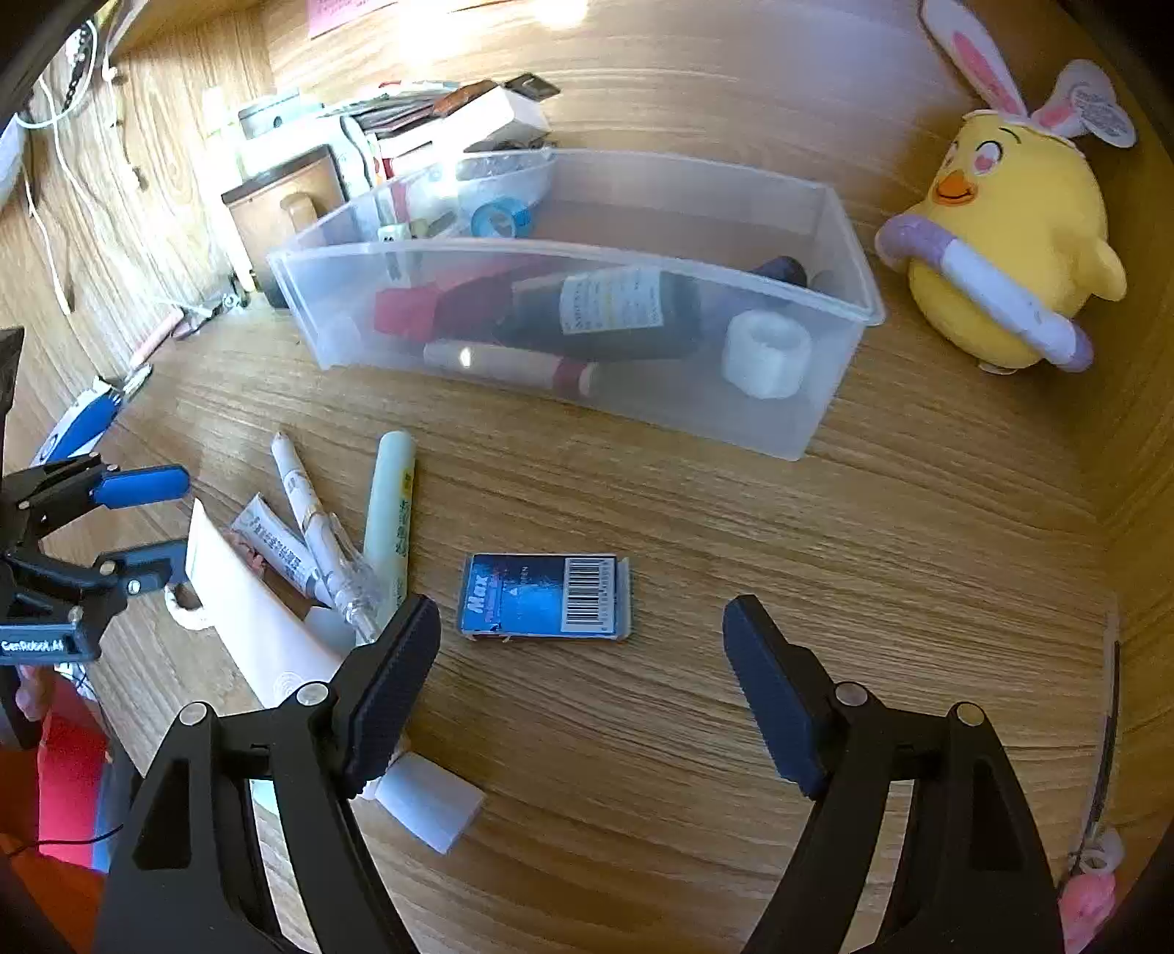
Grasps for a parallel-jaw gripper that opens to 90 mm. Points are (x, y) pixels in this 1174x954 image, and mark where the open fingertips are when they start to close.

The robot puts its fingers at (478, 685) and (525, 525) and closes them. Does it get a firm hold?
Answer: Yes

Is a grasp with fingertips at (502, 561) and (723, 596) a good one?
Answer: No

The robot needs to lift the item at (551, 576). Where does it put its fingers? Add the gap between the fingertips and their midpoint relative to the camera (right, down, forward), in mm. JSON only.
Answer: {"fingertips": [[540, 678], [550, 534]], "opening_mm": 49, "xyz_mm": [-10, 36, 136]}

